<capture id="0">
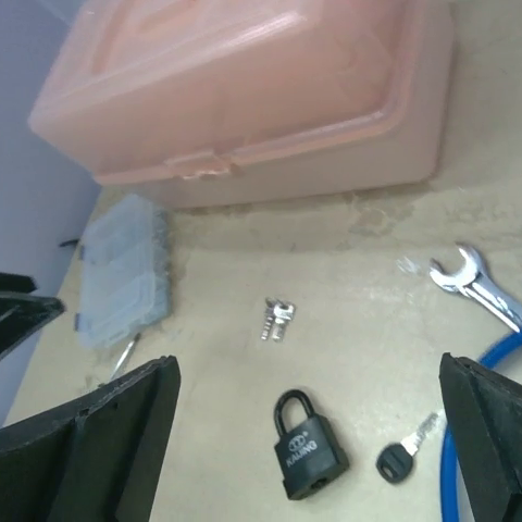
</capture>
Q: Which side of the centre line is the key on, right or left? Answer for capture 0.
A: right
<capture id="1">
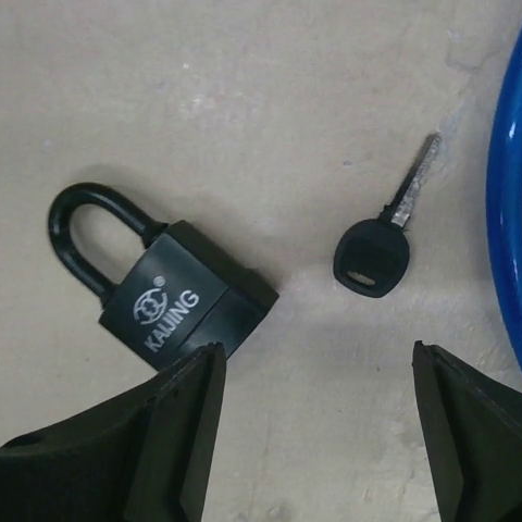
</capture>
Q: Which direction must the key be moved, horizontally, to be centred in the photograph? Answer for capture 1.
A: left
